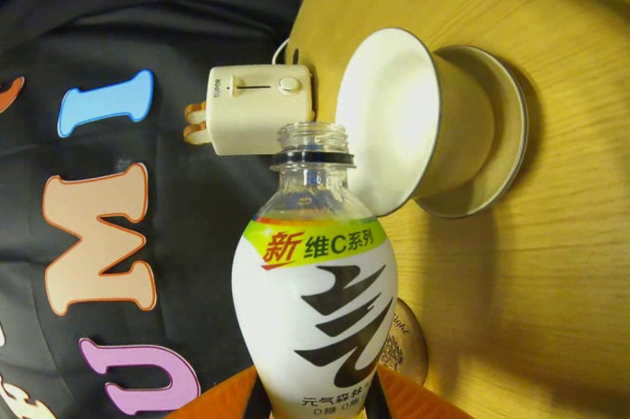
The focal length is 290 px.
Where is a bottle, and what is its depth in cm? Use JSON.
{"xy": [313, 257], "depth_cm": 8.1}
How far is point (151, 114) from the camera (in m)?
0.577
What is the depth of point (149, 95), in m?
0.565
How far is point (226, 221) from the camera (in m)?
0.642
